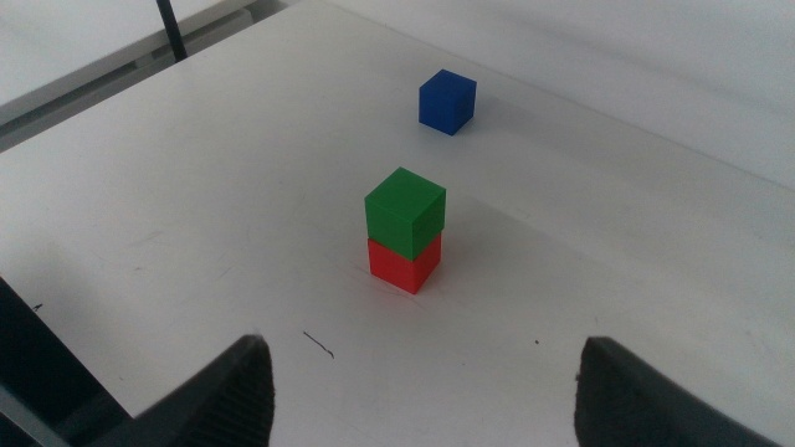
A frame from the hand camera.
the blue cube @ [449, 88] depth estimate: 65.9 cm
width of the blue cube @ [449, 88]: 7.1 cm
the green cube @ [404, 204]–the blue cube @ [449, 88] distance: 25.0 cm
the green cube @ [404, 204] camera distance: 46.3 cm
